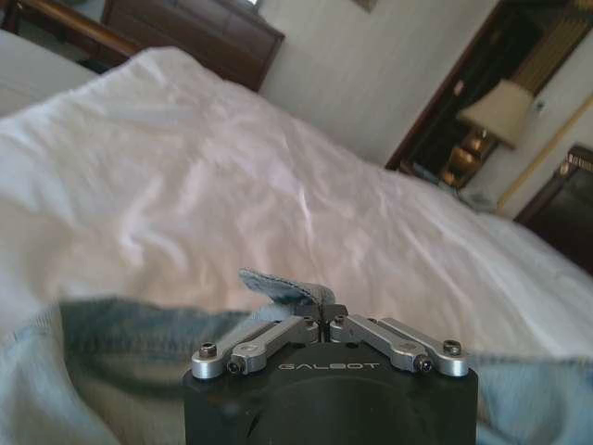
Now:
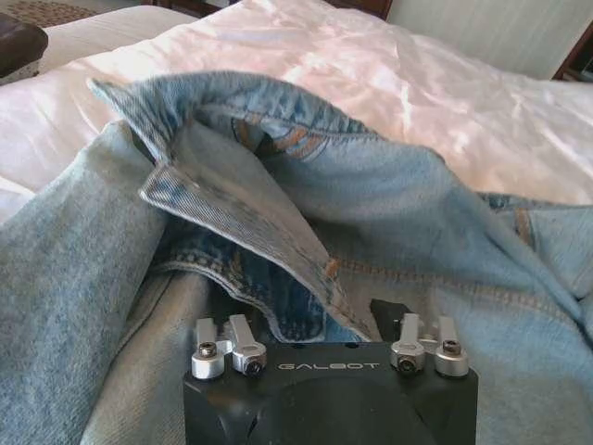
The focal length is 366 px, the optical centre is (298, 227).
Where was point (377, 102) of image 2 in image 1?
[281, 209]
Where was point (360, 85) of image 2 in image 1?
[264, 188]
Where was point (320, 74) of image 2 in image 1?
[224, 174]
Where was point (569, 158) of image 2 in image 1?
[428, 262]
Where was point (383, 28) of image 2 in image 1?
[268, 111]
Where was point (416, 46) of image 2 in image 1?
[299, 134]
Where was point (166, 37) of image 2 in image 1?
[47, 117]
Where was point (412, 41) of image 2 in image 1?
[294, 127]
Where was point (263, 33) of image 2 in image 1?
[159, 113]
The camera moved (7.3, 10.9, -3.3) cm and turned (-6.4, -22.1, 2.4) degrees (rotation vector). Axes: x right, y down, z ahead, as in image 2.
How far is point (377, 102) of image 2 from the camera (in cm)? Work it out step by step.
Match in image 1: (281, 209)
Lens distortion: small
Without the rotation = (281, 209) rotated by (6.4, 22.1, -2.4) degrees = (426, 162)
Parallax in y = 162 - 102 = 60 px
Pixels from centre = 162 - 227 = -65 px
Depth = (focal length * move down - pixels from centre * move ahead) / parallax = (366 * 10.9 - (-65) * (-3.3)) / 60 = (3989.4 - 214.5) / 60 = 3774.9 / 60 = 62.9 cm
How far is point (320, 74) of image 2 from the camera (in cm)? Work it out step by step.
Match in image 1: (224, 174)
Lens distortion: small
Without the rotation = (224, 174) rotated by (6.4, 22.1, -2.4) degrees = (364, 131)
Parallax in y = 131 - 74 = 57 px
Pixels from centre = 131 - 227 = -96 px
Depth = (focal length * move down - pixels from centre * move ahead) / parallax = (366 * 10.9 - (-96) * (-3.3)) / 57 = (3989.4 - 316.8) / 57 = 3672.6 / 57 = 64.4 cm
